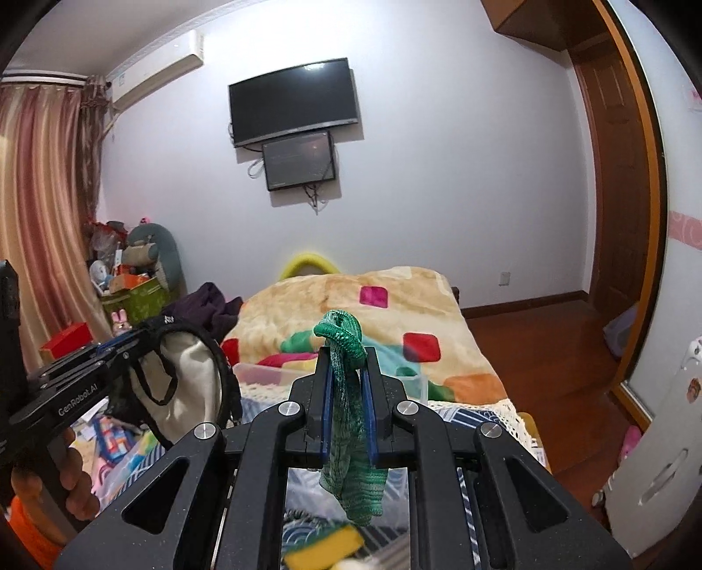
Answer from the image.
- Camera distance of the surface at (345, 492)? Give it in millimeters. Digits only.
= 108
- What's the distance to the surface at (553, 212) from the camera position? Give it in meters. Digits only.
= 1.375
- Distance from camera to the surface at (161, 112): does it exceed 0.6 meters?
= yep
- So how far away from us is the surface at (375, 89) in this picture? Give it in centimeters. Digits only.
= 120.5
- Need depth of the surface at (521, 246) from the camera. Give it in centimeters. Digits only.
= 148.1
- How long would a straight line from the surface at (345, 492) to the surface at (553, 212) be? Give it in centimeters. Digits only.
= 201.2
